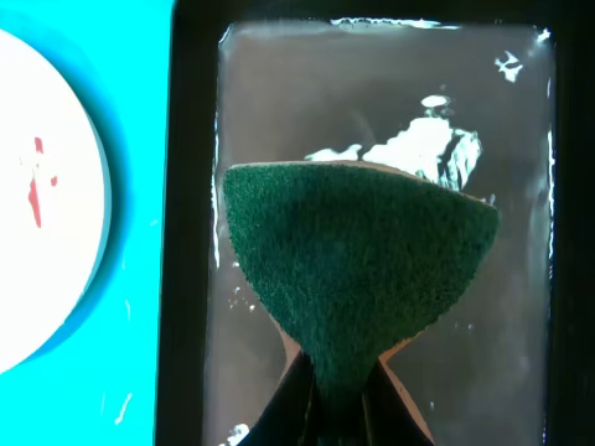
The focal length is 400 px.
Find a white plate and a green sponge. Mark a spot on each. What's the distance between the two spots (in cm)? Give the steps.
White plate: pixel (25, 179), depth ≈ 21.5 cm
Green sponge: pixel (361, 242), depth ≈ 7.8 cm
Offset across the image ≈ 17.5 cm
Depth offset = 21.5 - 7.8 = 13.7 cm
Distance = sqrt(offset across the image^2 + depth offset^2) = sqrt(17.5^2 + 13.7^2) = 22.2 cm
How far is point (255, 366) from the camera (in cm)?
21.0
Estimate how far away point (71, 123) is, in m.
0.21
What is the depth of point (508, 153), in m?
0.20
